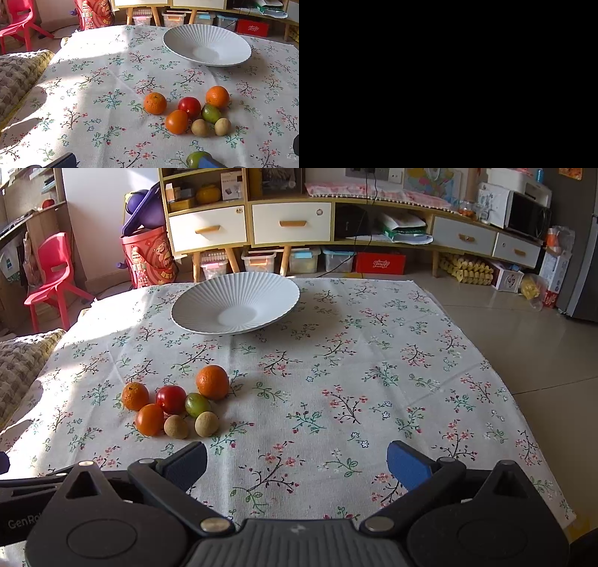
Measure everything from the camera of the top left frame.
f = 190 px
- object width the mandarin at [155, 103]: 4 centimeters
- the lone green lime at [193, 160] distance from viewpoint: 22 centimeters
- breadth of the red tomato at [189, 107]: 4 centimeters
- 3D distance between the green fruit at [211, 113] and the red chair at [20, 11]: 157 centimeters
